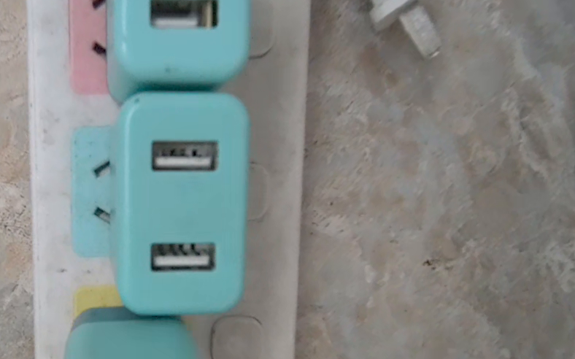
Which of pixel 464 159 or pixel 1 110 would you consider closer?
pixel 1 110

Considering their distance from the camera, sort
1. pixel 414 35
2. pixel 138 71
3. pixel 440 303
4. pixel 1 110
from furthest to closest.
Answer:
pixel 440 303, pixel 414 35, pixel 1 110, pixel 138 71

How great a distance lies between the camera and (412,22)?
0.609 ft

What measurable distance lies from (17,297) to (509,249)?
0.192 metres

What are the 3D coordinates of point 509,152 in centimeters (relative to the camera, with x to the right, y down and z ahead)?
(7.9, -0.8, 22.6)

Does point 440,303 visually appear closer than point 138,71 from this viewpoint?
No

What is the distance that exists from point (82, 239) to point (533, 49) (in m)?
0.183

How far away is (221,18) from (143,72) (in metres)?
0.018

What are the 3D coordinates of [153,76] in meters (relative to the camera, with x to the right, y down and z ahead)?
(-0.027, -0.019, 0.097)

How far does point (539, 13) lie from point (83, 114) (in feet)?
0.580

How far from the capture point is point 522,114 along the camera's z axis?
22.8 cm

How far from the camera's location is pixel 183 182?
0.097 meters

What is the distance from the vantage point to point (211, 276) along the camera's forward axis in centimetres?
9.9

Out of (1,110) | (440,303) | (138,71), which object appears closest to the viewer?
(138,71)

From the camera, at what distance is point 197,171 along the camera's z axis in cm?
9.8

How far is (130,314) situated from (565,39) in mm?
201

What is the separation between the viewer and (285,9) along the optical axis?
161 millimetres

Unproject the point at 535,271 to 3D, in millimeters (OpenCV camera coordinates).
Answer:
(92, 36, 233)

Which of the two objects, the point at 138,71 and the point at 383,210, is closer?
the point at 138,71

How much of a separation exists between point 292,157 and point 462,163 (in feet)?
0.271

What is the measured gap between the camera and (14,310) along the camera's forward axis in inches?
6.17

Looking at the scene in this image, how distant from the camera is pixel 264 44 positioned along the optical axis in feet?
0.520

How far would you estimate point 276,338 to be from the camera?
0.543 ft
